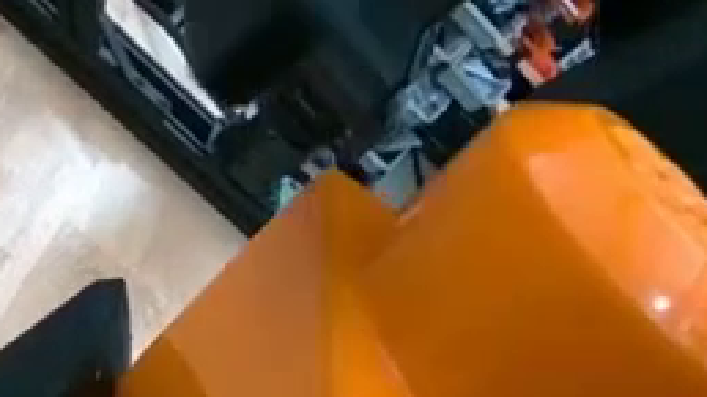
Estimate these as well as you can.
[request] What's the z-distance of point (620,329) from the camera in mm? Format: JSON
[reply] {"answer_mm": 62}
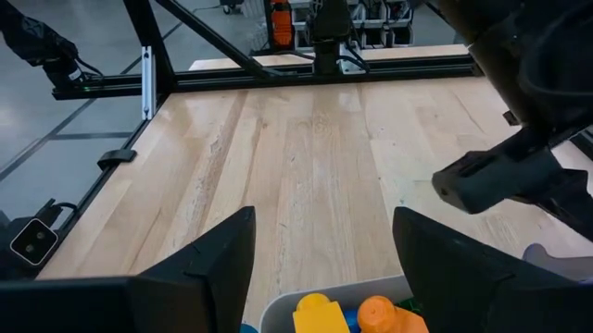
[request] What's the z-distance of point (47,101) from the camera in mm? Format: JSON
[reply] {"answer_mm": 2562}
